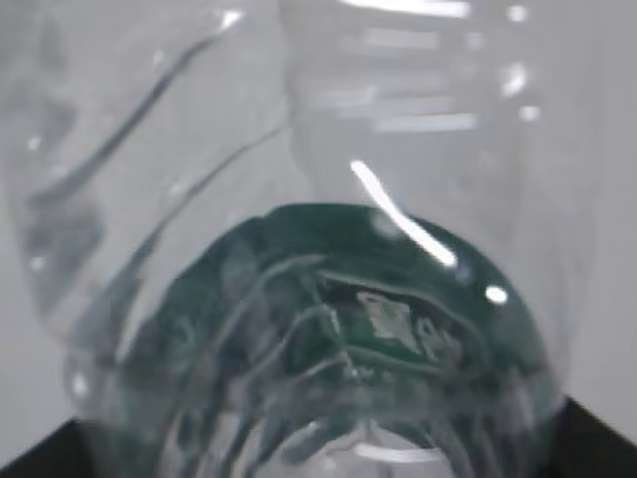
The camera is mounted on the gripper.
the surface at (x=488, y=399) range from camera: 9.9 cm.
shallower of the surface at (x=128, y=445) and the surface at (x=10, y=396): The surface at (x=128, y=445).
distant one of the surface at (x=485, y=387), the surface at (x=626, y=376): The surface at (x=626, y=376).
the surface at (x=493, y=453) z-depth: 9.7 cm.
depth of the surface at (x=621, y=381): 35.9 cm.
